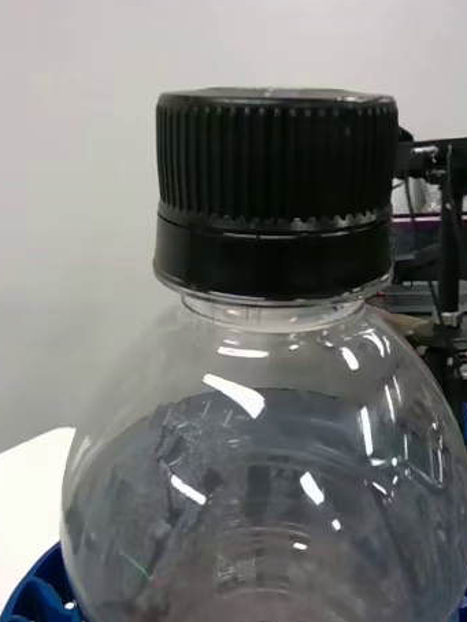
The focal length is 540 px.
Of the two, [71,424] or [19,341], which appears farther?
[71,424]

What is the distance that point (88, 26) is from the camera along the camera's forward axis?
1369 mm

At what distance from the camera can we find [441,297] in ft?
2.577

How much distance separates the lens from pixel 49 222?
1.417m

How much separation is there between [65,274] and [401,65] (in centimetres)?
157.0

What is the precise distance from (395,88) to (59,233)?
1.473 meters

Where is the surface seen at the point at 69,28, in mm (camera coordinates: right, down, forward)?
(-394, -680, 1341)

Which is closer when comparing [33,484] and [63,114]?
[33,484]

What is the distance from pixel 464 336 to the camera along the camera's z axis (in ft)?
2.602

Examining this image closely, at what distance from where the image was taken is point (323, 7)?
1821mm

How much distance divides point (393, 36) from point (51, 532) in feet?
6.866

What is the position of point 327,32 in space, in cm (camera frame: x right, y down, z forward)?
(32.3, -94.8, 185.4)

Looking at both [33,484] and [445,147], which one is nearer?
[445,147]

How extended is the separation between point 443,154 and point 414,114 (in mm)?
1728

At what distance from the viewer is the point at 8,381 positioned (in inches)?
56.69

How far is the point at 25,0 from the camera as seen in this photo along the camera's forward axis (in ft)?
4.168

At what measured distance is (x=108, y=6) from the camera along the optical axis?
1389mm

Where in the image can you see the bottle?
[267, 500]
